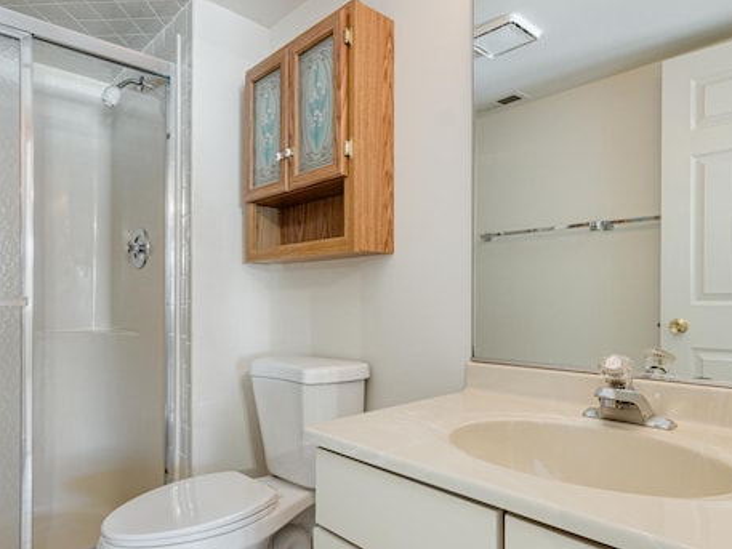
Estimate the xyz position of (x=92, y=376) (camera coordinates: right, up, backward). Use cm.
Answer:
(-135, -51, -219)

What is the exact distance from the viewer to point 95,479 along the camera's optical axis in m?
2.12

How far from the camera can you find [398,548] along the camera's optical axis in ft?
2.25

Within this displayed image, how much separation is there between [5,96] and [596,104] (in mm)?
1785

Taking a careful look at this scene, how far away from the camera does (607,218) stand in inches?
43.2

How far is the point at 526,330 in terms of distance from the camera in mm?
1191

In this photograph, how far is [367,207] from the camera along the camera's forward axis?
4.63 feet

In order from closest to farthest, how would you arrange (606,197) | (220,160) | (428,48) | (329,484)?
(329,484) < (606,197) < (428,48) < (220,160)

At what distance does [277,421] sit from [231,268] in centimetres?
66

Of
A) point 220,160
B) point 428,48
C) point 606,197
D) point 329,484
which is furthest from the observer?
point 220,160

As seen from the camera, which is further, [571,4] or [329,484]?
[571,4]

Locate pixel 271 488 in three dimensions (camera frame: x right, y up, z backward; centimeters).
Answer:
(-27, -61, -129)

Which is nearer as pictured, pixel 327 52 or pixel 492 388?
pixel 492 388

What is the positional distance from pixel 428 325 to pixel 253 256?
0.74m

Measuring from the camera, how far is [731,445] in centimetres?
80

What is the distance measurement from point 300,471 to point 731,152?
1.31 metres

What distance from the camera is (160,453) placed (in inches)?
70.0

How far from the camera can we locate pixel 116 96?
87.8 inches

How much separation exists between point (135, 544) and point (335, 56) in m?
1.39

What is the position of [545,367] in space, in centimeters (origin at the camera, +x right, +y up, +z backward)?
(42, -22, -114)

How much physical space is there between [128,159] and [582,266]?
2.03 m

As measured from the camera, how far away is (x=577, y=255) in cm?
115

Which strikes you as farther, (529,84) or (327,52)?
(327,52)
